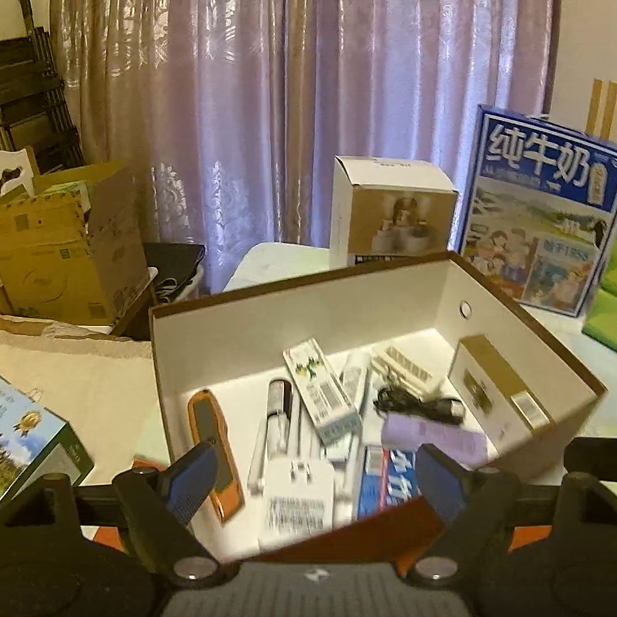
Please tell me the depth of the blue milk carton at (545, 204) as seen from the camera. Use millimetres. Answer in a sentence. In this image, the depth of the blue milk carton at (545, 204) is roughly 476 mm.
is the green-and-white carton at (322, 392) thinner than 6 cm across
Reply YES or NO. YES.
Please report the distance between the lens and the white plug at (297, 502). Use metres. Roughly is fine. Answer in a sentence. The white plug at (297, 502) sits 0.31 m from the camera.
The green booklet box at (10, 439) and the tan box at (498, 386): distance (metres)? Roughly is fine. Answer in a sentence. The green booklet box at (10, 439) and the tan box at (498, 386) are 0.71 m apart.
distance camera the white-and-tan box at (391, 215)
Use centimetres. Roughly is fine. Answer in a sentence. Looking through the camera, the white-and-tan box at (391, 215) is about 46 cm away.
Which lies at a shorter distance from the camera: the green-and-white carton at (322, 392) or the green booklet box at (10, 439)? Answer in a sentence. Of the green-and-white carton at (322, 392) and the green booklet box at (10, 439), the shallower in depth is the green-and-white carton.
